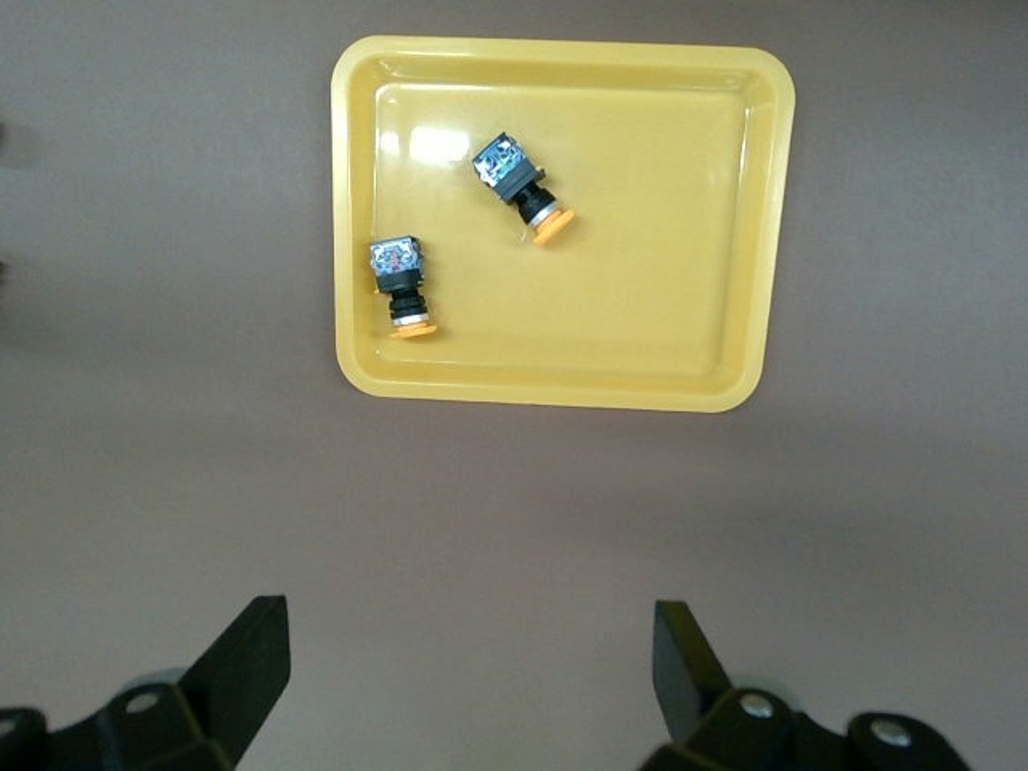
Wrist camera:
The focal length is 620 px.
Q: Would a 0.55 m slot accommodate the yellow tray widthwise?
A: Yes.
Q: From where this photo was taken, how far away is the yellow tray, in meters?
A: Approximately 0.504 m.
